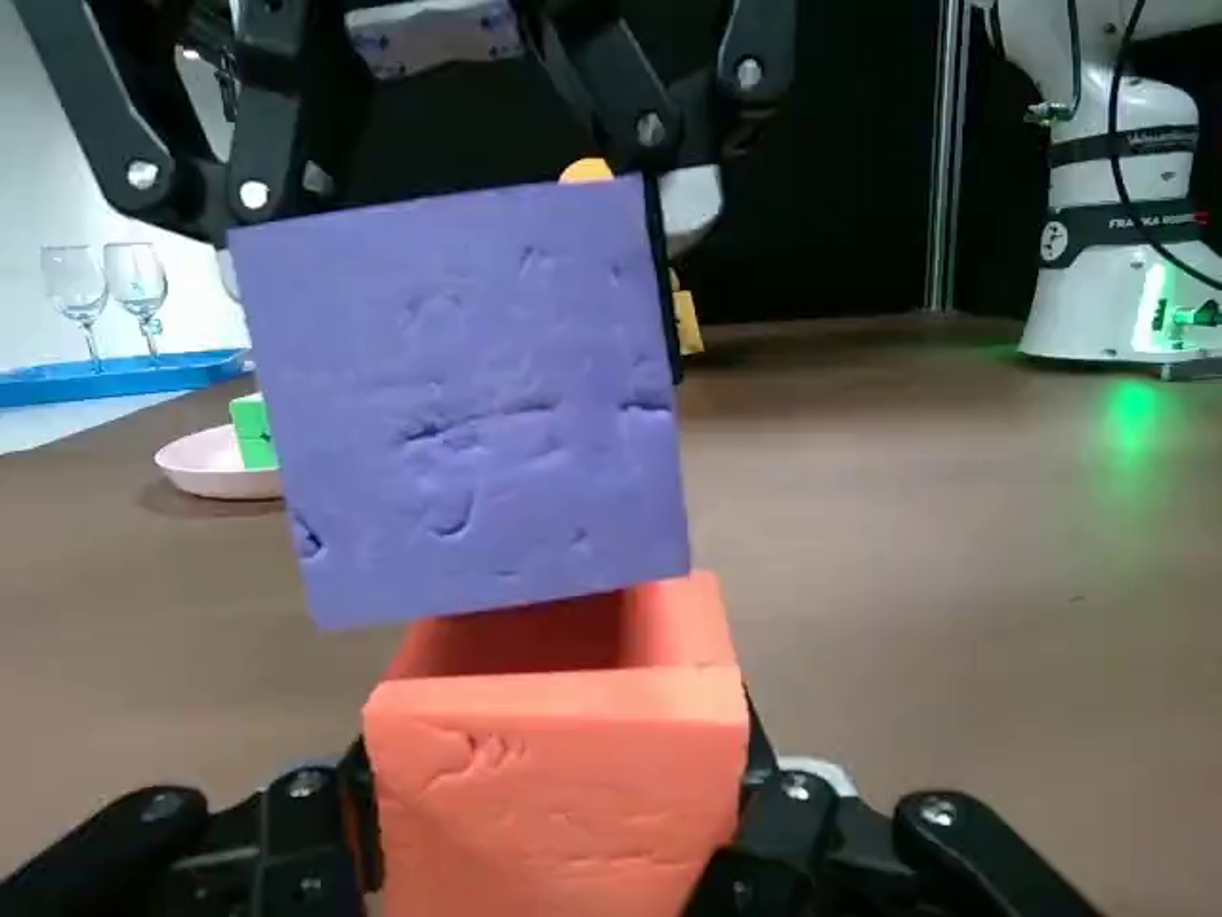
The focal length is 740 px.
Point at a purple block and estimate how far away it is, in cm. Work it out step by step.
Location: (464, 371)
Edges: (434, 199), (496, 605)
Apparent size = √((496 - 434)² + (605 - 199)²) = 411 px
Actual size ≈ 4.9 cm
Distance from the camera = focal length × actual size / apparent size = 740 × 4.9 / 411 = 8.8 cm
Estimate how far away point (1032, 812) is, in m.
0.168
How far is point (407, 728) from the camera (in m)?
0.102
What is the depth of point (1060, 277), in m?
0.699
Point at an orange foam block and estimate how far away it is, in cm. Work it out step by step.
Location: (558, 744)
Edges: (377, 778), (747, 737)
Apparent size = √((747 - 377)² + (778 - 737)²) = 372 px
Actual size ≈ 5.3 cm
Distance from the camera = focal length × actual size / apparent size = 740 × 5.3 / 372 = 10.5 cm
